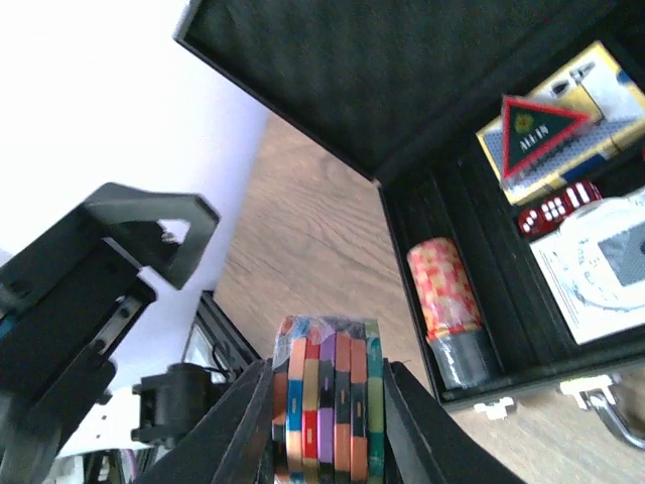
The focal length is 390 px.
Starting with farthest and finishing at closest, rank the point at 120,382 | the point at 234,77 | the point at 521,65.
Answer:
1. the point at 120,382
2. the point at 234,77
3. the point at 521,65

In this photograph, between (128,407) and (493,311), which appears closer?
(493,311)

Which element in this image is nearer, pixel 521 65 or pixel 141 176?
pixel 521 65

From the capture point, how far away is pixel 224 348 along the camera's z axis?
0.628m

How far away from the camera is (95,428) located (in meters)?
0.409

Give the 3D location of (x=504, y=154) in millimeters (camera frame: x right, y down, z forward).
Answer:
(128, -61, 272)

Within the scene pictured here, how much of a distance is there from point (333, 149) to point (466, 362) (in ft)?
0.667

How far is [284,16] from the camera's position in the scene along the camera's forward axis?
0.280 meters

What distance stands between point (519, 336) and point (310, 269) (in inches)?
10.78

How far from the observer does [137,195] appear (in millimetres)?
180

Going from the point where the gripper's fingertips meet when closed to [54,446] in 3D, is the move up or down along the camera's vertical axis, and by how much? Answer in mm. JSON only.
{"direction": "down", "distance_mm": 47}

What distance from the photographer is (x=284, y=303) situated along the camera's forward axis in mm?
527

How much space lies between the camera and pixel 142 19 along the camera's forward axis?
23.51 inches

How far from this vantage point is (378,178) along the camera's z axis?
0.368m

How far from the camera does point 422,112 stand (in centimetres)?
32.4

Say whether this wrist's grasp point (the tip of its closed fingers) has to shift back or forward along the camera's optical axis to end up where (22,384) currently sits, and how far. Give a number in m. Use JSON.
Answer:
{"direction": "forward", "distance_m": 0.068}

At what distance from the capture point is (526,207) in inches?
10.65

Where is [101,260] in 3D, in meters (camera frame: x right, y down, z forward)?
(-0.114, 0.010, 0.203)

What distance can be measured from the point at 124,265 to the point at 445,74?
261mm

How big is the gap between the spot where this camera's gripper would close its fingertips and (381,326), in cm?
29.7

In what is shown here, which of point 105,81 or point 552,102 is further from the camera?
point 105,81

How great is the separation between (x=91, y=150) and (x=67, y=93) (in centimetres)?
8.6

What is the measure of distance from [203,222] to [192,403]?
1.097 feet

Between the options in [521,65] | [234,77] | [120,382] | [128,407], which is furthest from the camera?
[120,382]

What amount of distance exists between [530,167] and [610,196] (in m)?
0.048

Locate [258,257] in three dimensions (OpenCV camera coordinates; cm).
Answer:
(-9.7, 2.4, 61.3)

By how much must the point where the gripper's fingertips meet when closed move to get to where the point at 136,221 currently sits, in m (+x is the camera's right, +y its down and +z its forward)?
(-0.095, -0.045, 0.104)
